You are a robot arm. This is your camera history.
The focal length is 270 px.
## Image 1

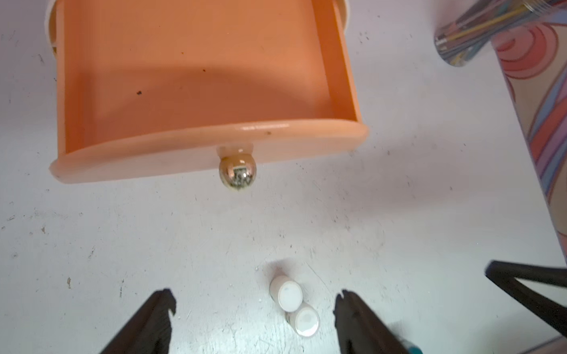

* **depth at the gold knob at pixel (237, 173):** 143 mm
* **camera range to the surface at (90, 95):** 137 mm
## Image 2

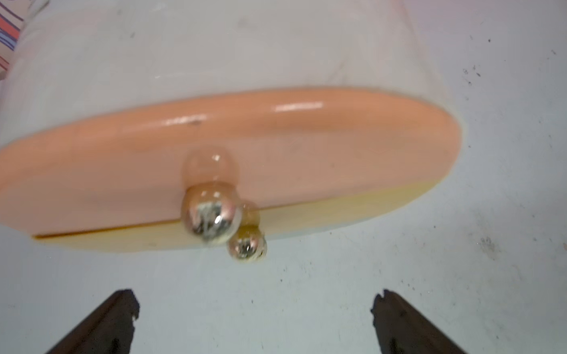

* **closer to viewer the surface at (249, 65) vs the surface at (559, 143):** the surface at (249, 65)
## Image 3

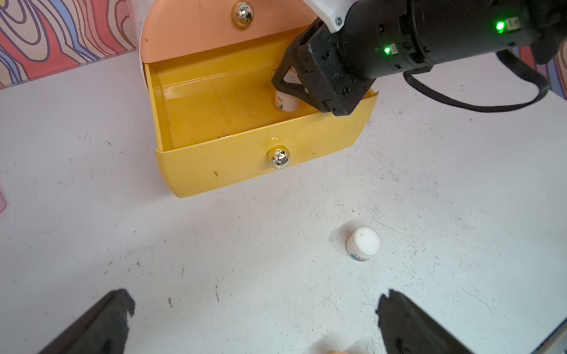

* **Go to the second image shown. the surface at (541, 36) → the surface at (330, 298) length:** 413 mm
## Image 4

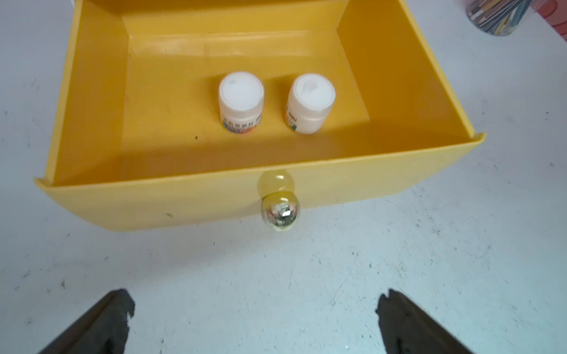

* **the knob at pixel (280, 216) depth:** 155 mm
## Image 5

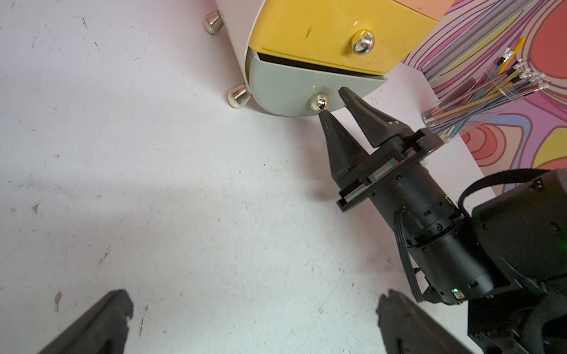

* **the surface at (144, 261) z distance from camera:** 204 mm
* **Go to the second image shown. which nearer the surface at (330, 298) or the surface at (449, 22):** the surface at (330, 298)
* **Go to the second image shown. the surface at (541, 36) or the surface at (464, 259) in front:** the surface at (464, 259)
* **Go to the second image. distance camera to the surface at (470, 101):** 350 mm
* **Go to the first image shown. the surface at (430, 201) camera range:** 474 mm
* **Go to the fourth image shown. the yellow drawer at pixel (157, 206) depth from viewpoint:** 142 mm
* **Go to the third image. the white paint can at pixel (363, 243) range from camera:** 349 mm
